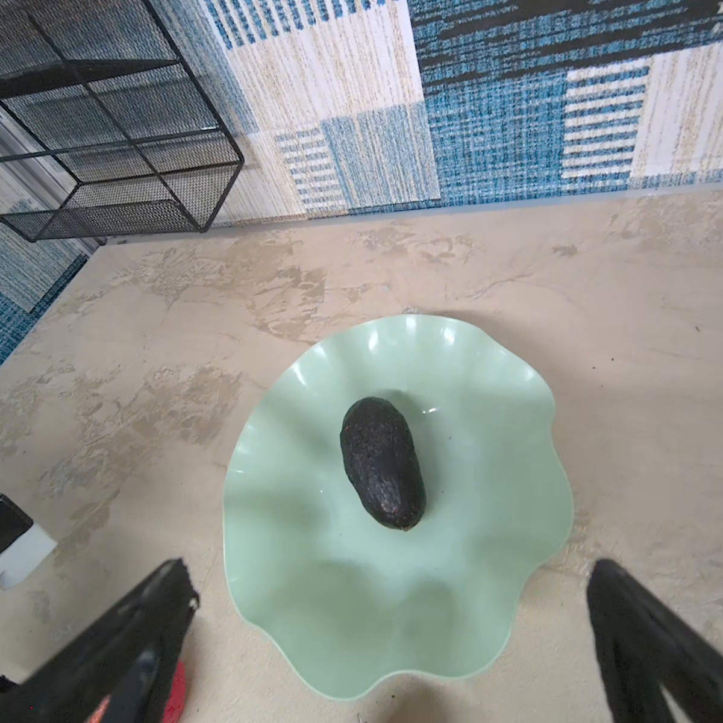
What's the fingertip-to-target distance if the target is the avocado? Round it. The avocado is located 18cm from the end effector's fingertips.
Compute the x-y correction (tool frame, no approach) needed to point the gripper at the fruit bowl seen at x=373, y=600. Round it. Aiming the tool tip at the fruit bowl without moving forward requires 1cm to the left and 16cm down.
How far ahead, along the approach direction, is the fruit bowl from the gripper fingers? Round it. The along-axis distance from the fingertips to the fruit bowl works out to 11cm.
